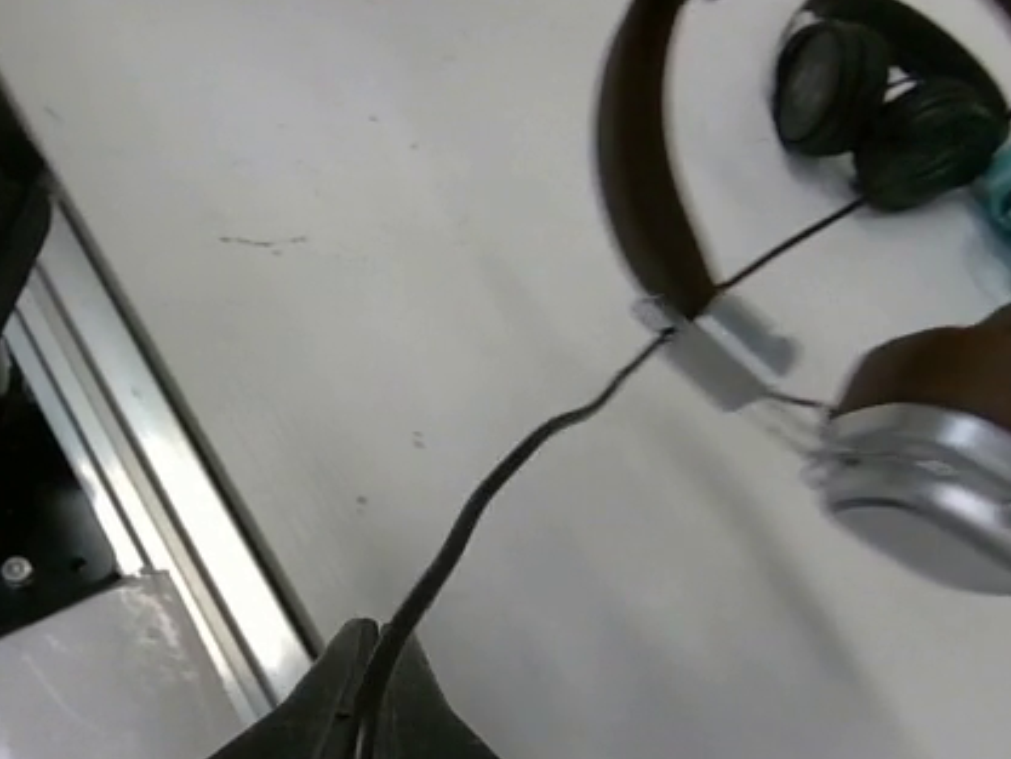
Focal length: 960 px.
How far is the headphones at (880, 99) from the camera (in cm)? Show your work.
True size ≈ 13.4 cm
Edge pixels: (787, 37), (984, 169)
Apparent size = √((984 - 787)² + (169 - 37)²) = 237 px
Depth = focal length · true size / apparent size = 960 · 13.4 / 237 = 54.3 cm
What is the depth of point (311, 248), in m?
0.453
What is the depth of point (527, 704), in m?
0.385
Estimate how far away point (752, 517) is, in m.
0.443
